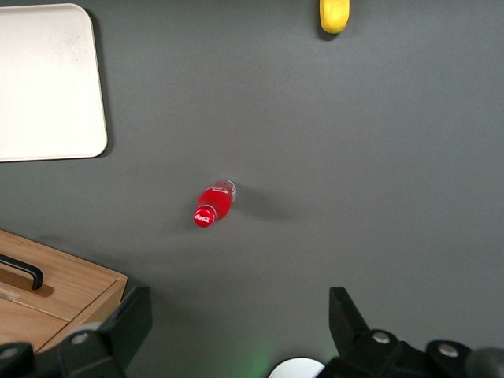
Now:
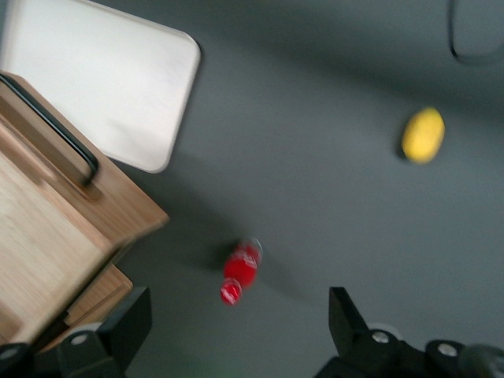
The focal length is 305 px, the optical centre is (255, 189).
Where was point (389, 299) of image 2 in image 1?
[374, 180]
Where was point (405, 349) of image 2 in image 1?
on the gripper
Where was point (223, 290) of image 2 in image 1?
[197, 216]
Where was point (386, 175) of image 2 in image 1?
[318, 60]
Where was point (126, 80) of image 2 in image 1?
[33, 76]
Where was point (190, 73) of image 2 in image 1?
[92, 42]
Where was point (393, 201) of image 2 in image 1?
[336, 83]
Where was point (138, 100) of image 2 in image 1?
[54, 90]
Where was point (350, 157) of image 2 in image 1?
[277, 58]
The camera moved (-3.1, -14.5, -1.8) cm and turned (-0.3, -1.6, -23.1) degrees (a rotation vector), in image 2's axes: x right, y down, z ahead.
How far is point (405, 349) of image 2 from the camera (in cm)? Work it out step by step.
Match in image 1: it moves with the camera, so can't triangulate
Estimated depth ~ 9.7 cm
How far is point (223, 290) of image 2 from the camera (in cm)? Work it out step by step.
Match in image 1: (197, 216)
Lens distortion: small
Without the rotation = (197, 216) rotated by (0.3, 1.6, 23.1) degrees = (200, 191)
Parallax in y = 191 - 290 = -99 px
Pixels from centre = 191 - 189 = 2 px
Depth = (focal length * move down - pixels from centre * move ahead) / parallax = (305 * (-14.5) - 2 * (-1.8)) / (-99) = (-4422.5 - (-3.6)) / (-99) = -4418.9 / (-99) = 44.6 cm
